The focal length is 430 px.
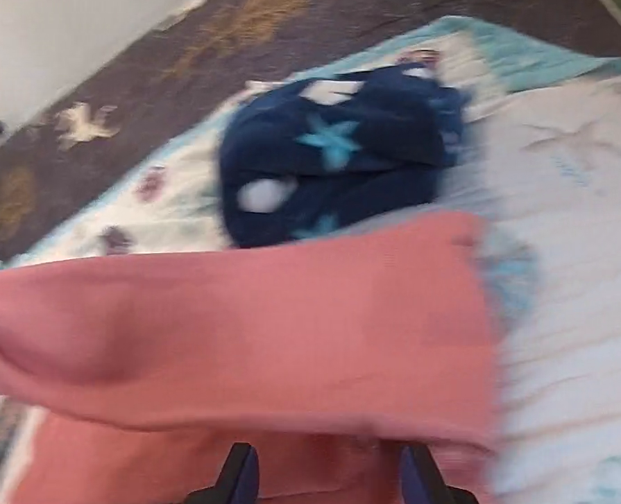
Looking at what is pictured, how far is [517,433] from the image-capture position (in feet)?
0.484

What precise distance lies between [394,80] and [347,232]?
0.448 feet

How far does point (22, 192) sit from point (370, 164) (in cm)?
126.2

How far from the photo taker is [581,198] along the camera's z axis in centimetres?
26.4

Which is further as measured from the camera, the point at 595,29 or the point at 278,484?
the point at 595,29

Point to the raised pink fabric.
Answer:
(225, 329)

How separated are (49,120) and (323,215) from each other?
122.6cm

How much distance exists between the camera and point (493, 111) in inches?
17.72

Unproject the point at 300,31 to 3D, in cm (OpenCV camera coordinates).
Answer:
(-2.6, -48.9, 85.5)

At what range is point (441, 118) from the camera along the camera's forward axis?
277 mm

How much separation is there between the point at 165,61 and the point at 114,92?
182 mm

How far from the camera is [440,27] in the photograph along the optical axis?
713 millimetres

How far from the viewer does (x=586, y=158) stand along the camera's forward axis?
1.021ft

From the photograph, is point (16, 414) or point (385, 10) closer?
point (16, 414)

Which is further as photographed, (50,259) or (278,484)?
(50,259)

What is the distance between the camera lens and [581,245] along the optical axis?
22.4 centimetres

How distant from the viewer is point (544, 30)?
25.63 inches

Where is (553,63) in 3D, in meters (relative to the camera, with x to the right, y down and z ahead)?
(0.396, -0.346, 0.598)
